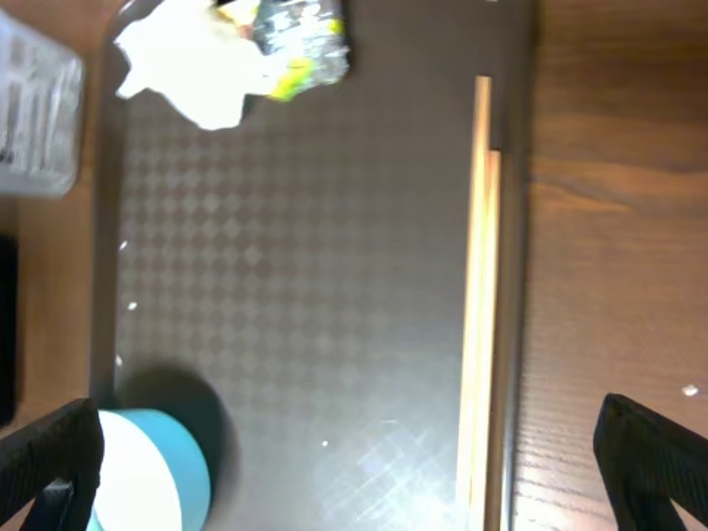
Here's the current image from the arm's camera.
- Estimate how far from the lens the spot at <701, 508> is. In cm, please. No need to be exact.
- 7 cm
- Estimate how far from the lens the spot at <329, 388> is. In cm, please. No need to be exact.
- 30 cm
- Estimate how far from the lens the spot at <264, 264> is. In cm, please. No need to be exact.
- 31 cm
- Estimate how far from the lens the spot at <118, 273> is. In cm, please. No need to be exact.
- 36 cm
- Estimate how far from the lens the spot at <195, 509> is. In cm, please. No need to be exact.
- 30 cm
